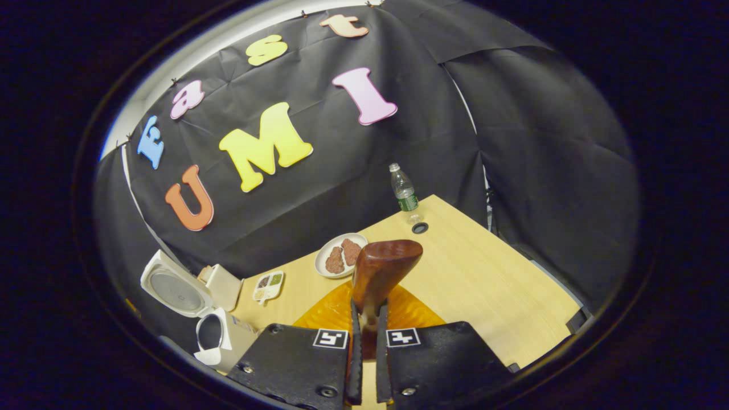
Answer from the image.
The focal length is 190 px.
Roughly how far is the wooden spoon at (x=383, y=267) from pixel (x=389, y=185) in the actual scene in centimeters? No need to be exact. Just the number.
72

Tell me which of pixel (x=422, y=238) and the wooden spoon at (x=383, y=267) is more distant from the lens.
pixel (x=422, y=238)

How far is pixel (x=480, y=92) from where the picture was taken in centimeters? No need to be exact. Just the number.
53

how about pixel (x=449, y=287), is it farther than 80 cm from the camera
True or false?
False.

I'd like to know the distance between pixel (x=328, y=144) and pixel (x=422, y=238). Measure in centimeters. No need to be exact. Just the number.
53

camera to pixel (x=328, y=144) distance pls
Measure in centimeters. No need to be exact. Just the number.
69

